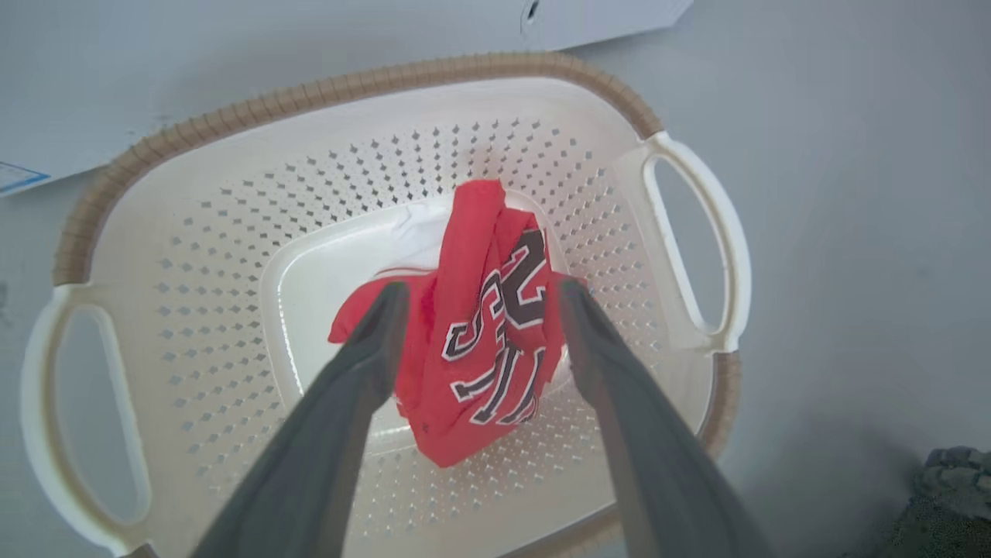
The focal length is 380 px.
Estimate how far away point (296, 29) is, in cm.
22.1
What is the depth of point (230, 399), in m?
0.25
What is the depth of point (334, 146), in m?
0.22
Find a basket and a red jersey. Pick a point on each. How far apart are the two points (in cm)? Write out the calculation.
Basket: at (232, 233), depth: about 25.4 cm
Red jersey: at (479, 326), depth: about 23.9 cm
Offset across the image: about 17.6 cm
Depth offset = 25.4 - 23.9 = 1.5 cm
Straight-line distance = sqrt(offset across the image^2 + depth offset^2) = sqrt(17.6^2 + 1.5^2) = 17.7 cm
